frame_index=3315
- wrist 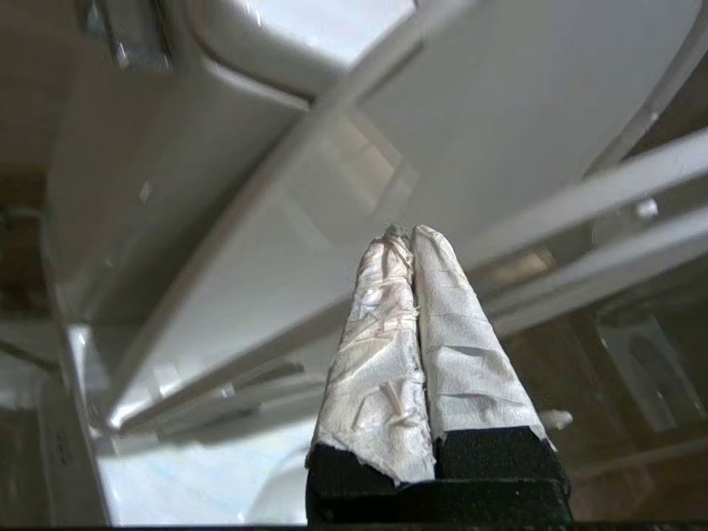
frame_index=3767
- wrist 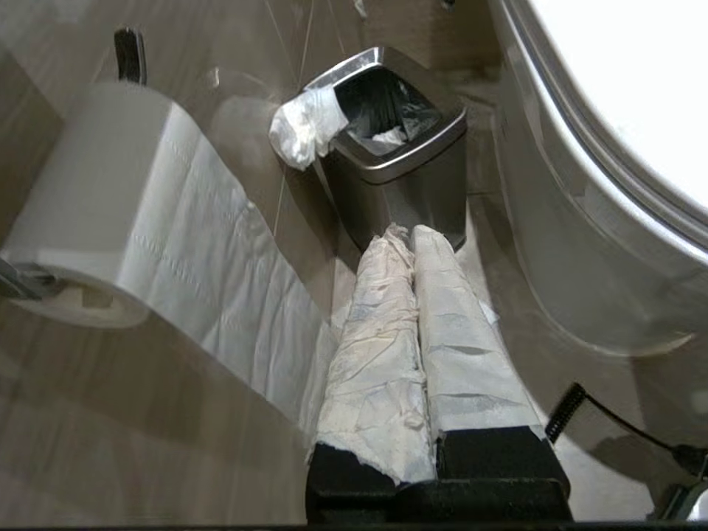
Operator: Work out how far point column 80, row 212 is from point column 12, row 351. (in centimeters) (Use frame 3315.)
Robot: 48.5 centimeters
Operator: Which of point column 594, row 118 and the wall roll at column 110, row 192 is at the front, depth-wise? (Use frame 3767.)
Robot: The wall roll at column 110, row 192
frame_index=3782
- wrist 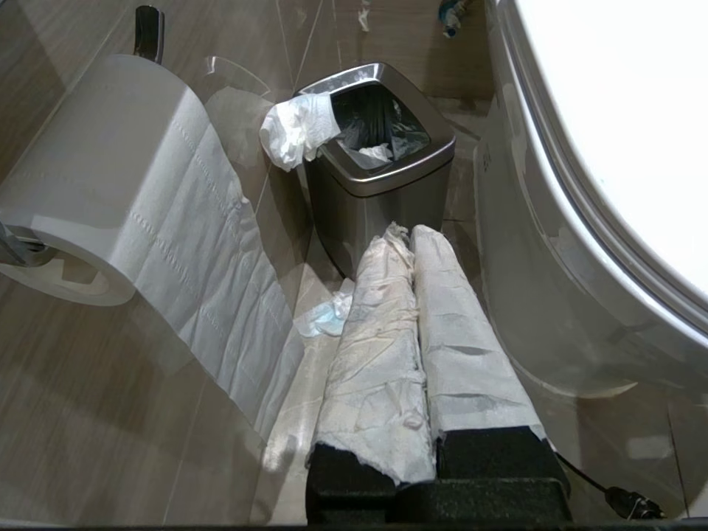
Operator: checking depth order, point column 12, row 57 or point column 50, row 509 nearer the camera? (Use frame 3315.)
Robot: Point column 12, row 57
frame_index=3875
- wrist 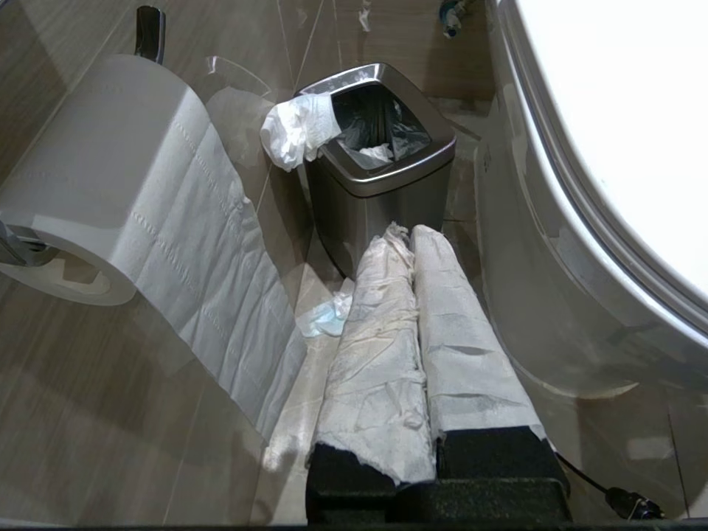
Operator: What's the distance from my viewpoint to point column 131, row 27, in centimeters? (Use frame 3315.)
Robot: 23.7 centimeters
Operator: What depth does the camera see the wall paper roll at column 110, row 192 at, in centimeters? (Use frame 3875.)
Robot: 18.4 centimeters
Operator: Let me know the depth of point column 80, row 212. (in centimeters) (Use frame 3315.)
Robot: 37.3 centimeters
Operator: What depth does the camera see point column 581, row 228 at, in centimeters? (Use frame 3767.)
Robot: 51.3 centimeters
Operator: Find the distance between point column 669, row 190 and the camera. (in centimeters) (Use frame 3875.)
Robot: 37.2 centimeters
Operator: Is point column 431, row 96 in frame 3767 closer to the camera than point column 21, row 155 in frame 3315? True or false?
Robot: False
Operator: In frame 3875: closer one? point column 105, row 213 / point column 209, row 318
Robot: Point column 105, row 213
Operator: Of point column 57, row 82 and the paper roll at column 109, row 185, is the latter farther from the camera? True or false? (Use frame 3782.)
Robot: False
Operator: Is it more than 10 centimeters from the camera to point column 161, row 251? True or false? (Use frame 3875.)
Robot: True
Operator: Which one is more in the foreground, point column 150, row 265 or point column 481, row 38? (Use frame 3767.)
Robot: Point column 150, row 265
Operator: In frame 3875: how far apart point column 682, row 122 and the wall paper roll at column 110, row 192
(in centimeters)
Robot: 45.2 centimeters
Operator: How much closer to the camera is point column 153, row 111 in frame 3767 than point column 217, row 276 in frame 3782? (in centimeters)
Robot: 4.6 centimeters
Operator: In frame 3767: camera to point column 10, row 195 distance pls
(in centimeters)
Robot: 23.7 centimeters
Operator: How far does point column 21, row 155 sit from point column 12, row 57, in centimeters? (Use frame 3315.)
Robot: 13.3 centimeters
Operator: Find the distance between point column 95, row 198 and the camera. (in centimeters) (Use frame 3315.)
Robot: 34.4 centimeters
